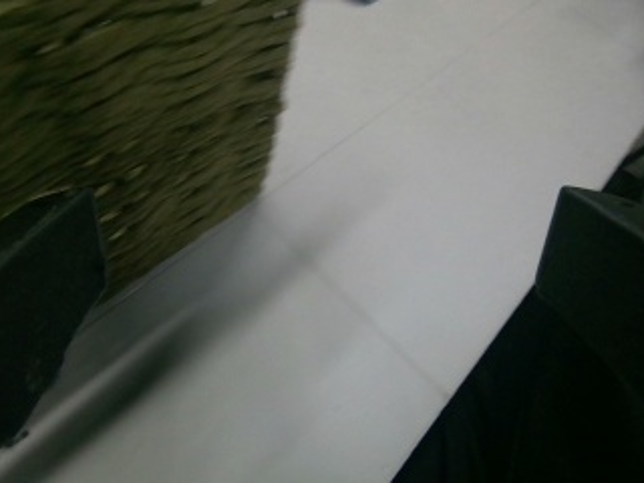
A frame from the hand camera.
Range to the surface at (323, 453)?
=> 14.4 centimetres.
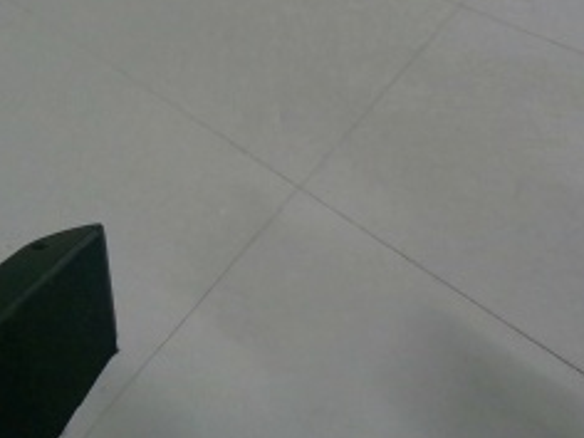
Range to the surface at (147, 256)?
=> 17.5 centimetres.
